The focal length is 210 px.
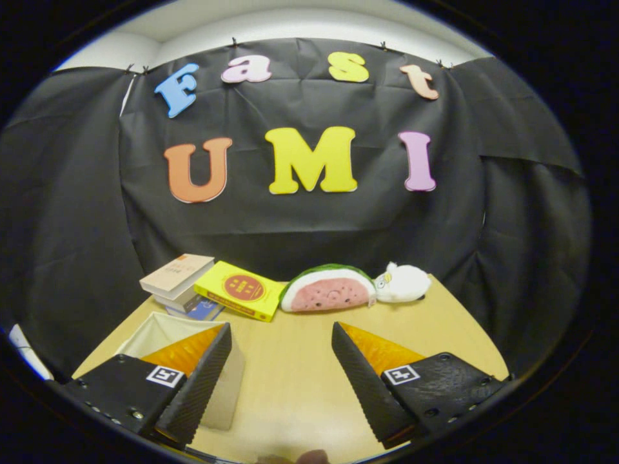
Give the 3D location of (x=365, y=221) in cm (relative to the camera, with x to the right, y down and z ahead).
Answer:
(22.9, -5.0, 83.0)

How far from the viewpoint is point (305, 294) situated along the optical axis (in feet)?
1.85

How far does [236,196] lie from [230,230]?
0.526 ft

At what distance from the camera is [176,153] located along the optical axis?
2.323ft

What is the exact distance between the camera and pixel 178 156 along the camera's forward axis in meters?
0.71

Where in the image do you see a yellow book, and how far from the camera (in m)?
(240, 289), 0.571 m

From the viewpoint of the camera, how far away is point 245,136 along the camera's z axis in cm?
72.3

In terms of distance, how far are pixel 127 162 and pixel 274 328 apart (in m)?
1.03

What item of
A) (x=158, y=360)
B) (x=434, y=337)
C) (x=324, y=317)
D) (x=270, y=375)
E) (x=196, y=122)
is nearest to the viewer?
(x=158, y=360)

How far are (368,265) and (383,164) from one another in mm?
496

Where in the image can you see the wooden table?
[294,367]

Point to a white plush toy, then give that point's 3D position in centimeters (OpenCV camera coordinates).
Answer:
(402, 283), at (29.2, 18.0, 57.8)

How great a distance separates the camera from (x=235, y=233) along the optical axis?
81.2cm

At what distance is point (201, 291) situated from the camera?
532mm

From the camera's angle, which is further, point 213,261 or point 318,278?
point 213,261

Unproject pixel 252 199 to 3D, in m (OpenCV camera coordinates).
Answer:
(-0.222, -0.148, 0.789)

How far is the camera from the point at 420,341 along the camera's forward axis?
16.37 inches

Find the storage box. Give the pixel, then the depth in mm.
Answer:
[158,331], 304 mm

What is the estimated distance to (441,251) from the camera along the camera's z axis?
88.5 centimetres

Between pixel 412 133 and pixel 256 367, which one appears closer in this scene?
pixel 256 367

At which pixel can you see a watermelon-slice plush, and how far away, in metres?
(327,289), 0.567 metres

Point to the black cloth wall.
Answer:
(61, 212)

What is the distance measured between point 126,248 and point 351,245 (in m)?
1.03
